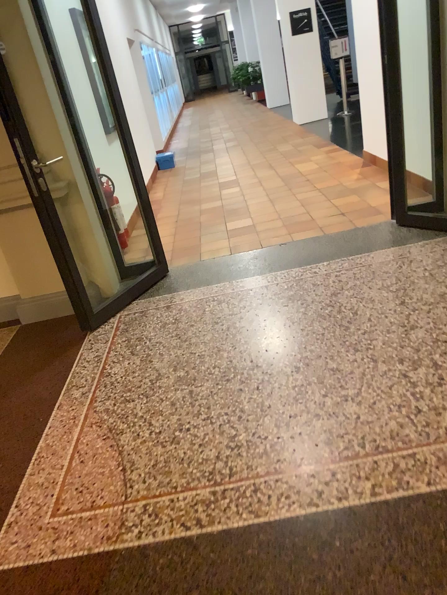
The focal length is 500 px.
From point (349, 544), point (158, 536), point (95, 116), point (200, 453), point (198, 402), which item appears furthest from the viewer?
point (95, 116)

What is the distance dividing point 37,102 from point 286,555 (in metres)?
2.84

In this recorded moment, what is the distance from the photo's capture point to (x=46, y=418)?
2371 millimetres

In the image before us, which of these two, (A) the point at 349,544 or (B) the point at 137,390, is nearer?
(A) the point at 349,544

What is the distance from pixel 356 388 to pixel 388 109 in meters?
2.21

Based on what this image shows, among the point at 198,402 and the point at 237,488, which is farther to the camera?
the point at 198,402

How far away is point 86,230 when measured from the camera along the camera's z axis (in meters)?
3.41

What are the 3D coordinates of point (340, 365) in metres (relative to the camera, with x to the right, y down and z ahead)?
(0.54, 0.34, 2.28)

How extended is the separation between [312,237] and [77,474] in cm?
256

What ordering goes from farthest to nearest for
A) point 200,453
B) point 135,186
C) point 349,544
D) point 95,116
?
point 95,116, point 135,186, point 200,453, point 349,544

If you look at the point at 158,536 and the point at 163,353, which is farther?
the point at 163,353

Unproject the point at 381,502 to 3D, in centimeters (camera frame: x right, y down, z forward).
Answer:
(50, 67, 156)

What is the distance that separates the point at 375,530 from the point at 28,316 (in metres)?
2.78

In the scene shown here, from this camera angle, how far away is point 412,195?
14.0 ft

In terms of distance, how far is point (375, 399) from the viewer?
201cm

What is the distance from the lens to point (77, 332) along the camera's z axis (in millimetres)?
3184

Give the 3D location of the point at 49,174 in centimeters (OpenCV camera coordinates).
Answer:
(-111, -75, 318)

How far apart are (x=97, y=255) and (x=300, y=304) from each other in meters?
1.52

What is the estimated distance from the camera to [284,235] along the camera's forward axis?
4.03 meters

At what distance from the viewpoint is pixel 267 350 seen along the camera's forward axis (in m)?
2.51

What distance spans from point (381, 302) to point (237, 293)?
92 centimetres

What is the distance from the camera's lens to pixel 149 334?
2.94 metres

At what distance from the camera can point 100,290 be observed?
3.47 m
